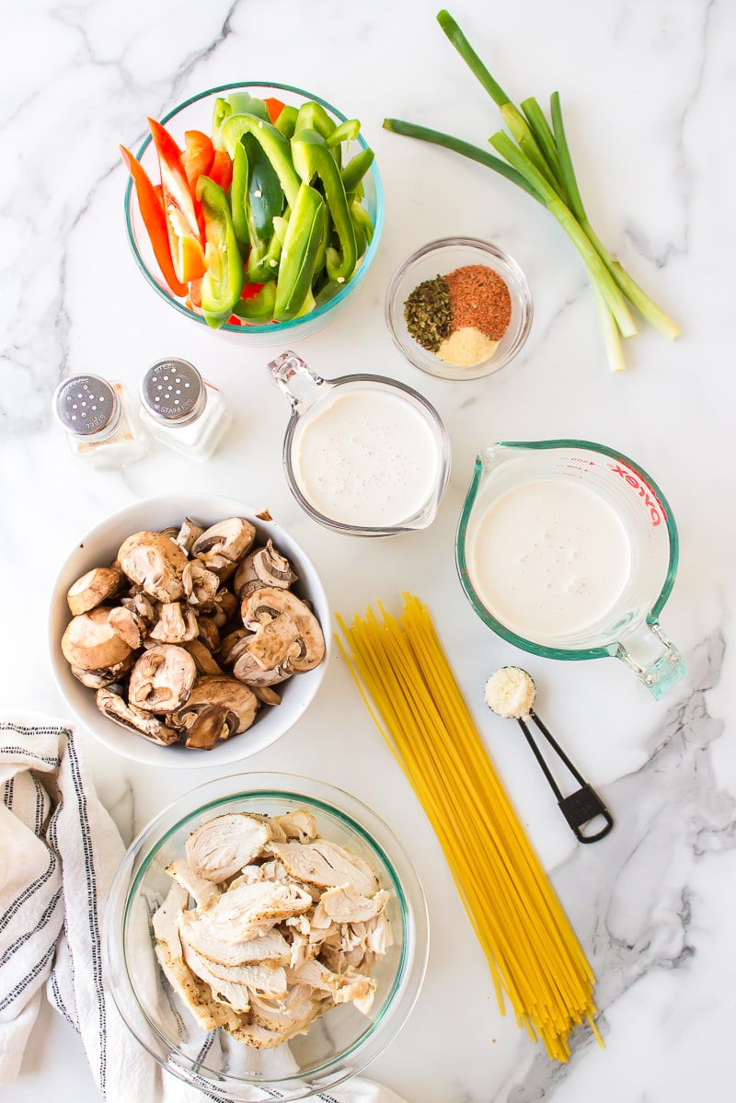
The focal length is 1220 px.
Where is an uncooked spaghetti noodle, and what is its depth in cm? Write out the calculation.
Position in the image: (474, 823)
Edge pixels: (371, 611), (569, 1051)
Size in the image = sqrt((569 - 371)**2 + (1051 - 611)**2) = 482 px
Physical size ~ 25.8 cm
Depth = focal length * physical size / size in the image = 1220 * 25.8 / 482 = 65.3 cm
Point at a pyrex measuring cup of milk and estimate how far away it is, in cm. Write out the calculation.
Position in the image: (571, 555)
Edge pixels: (486, 449), (675, 681)
Size in the image = sqrt((675 - 486)**2 + (681 - 449)**2) = 299 px
Physical size ~ 15.6 cm
Depth = focal length * physical size / size in the image = 1220 * 15.6 / 299 = 63.7 cm
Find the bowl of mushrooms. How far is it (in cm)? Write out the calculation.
Position in the image: (189, 630)
Edge pixels: (50, 627), (327, 635)
Size in the image = sqrt((327 - 50)**2 + (635 - 627)**2) = 277 px
Physical size ~ 13.4 cm
Depth = focal length * physical size / size in the image = 1220 * 13.4 / 277 = 59.0 cm
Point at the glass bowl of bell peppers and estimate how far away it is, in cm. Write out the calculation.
Position in the image: (255, 210)
Edge pixels: (165, 117), (343, 304)
Size in the image = sqrt((343 - 165)**2 + (304 - 117)**2) = 258 px
Physical size ~ 13.0 cm
Depth = focal length * physical size / size in the image = 1220 * 13.0 / 258 = 61.5 cm
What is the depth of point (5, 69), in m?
0.693
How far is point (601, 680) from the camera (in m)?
0.667
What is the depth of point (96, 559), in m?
0.605
